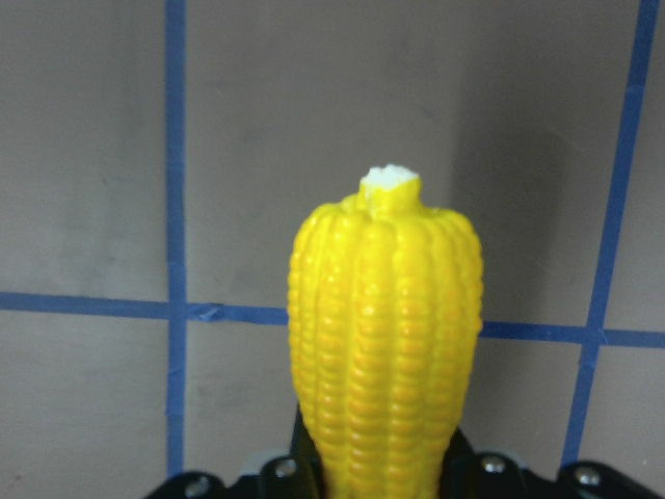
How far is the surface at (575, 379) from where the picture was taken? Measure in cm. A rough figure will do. about 28 cm
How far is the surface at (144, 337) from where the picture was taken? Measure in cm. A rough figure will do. about 27 cm
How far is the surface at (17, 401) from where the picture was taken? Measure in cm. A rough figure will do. about 27 cm
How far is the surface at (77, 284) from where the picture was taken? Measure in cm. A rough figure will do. about 26 cm
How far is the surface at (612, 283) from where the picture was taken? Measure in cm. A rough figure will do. about 27 cm
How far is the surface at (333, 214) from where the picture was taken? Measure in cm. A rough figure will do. about 11 cm
